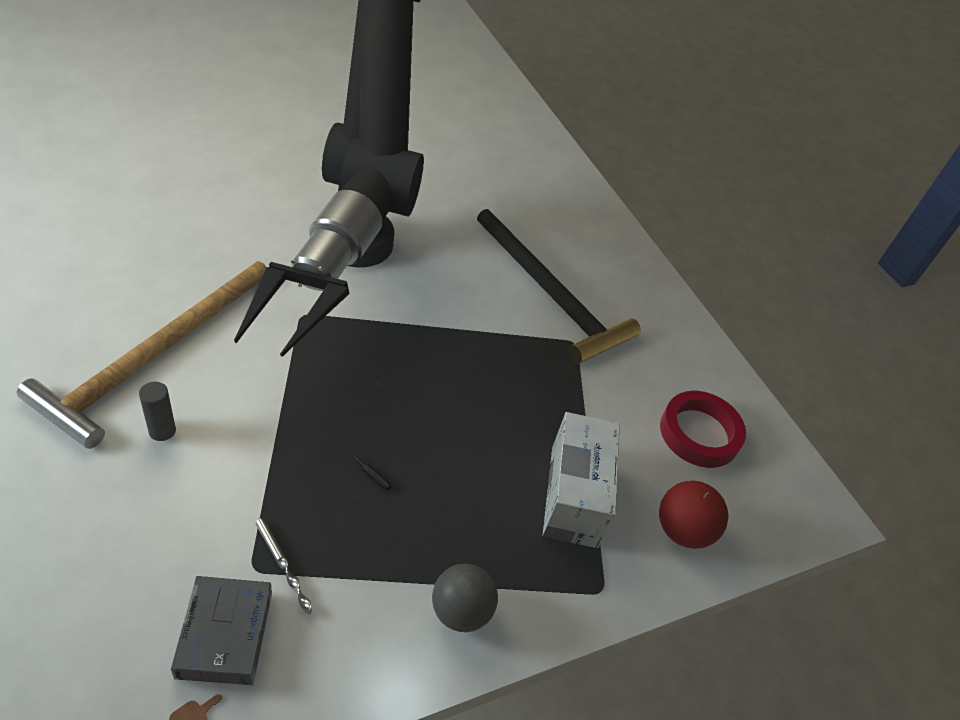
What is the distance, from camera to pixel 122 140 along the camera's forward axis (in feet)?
4.17

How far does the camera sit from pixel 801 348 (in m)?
2.51

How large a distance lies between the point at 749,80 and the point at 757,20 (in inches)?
25.30

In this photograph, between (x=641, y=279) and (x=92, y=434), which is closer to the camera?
(x=92, y=434)

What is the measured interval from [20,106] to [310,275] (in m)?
0.74

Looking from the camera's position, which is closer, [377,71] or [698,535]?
[698,535]

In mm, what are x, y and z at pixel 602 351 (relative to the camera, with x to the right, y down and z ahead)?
(167, -12, 1110)

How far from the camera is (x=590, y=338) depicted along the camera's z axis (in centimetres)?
110.3

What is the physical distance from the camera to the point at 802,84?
3.67 m

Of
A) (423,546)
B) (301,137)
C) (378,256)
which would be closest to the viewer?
(423,546)

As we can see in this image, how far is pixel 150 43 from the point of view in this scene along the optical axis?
4.801 feet

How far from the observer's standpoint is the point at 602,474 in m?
0.90

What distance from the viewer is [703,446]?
1.01m

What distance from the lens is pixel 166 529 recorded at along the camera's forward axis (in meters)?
0.86

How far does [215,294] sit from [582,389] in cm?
49.3

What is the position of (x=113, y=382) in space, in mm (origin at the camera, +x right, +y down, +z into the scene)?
(-427, 26, 950)

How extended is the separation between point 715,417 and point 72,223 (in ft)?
3.02
